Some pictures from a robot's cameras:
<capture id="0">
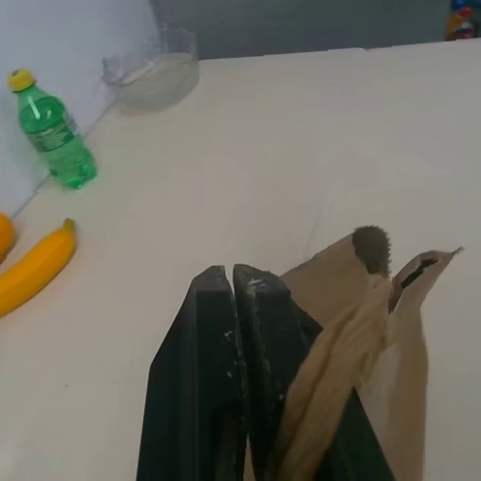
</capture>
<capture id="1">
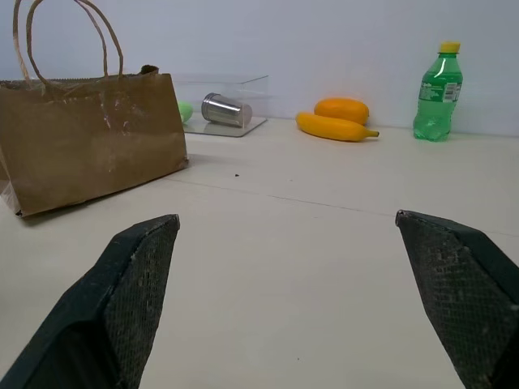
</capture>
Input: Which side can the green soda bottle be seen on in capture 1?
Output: right
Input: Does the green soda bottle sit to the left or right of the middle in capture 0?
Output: left
